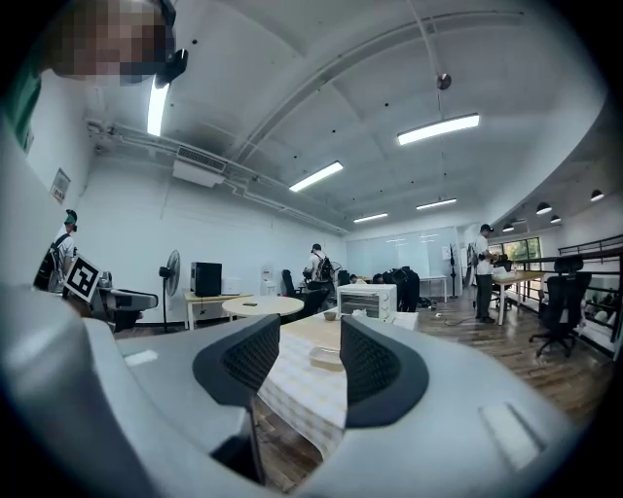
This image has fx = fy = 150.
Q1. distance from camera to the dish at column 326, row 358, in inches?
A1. 22.0 inches

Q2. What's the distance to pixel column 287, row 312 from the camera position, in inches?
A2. 54.0 inches

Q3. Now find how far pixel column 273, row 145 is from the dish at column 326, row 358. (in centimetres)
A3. 337.6 centimetres

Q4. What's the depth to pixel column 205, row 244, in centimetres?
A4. 275.0 centimetres

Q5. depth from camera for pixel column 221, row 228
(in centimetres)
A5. 302.8 centimetres

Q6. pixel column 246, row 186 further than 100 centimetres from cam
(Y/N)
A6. Y

